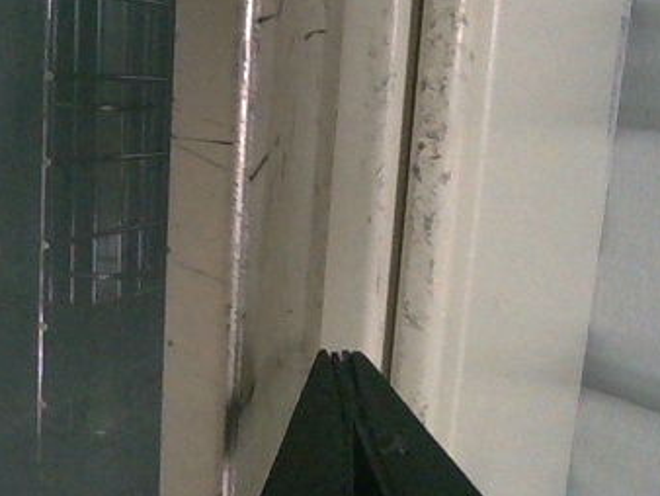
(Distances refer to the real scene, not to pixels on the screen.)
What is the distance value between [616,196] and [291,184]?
0.226 metres

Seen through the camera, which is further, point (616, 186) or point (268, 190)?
point (616, 186)

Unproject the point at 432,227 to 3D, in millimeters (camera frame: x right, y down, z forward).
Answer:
(13, -3, 106)

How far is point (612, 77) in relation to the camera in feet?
0.886

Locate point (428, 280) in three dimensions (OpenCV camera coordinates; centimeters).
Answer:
(1.3, 0.4, 10.8)

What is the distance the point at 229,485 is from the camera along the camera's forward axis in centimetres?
9.9

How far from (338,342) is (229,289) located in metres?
0.022

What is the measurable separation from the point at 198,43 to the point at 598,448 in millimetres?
273

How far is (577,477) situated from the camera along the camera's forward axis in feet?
1.058

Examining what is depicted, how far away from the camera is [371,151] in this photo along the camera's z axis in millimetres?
102

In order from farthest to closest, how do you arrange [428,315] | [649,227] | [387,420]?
[649,227]
[428,315]
[387,420]

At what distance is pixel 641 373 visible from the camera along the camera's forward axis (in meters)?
0.306

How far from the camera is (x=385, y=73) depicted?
99 millimetres

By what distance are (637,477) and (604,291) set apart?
0.234 ft

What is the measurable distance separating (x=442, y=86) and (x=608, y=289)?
8.70 inches

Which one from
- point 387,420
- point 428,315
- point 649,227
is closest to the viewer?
point 387,420

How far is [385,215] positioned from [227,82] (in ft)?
0.095

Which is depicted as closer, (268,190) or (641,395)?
(268,190)

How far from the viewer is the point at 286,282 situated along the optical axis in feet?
0.330

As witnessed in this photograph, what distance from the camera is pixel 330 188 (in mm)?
105

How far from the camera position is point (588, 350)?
31.1 centimetres

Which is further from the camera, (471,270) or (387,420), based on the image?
(471,270)

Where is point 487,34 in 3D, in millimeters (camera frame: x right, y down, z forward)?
(20, -28, 101)
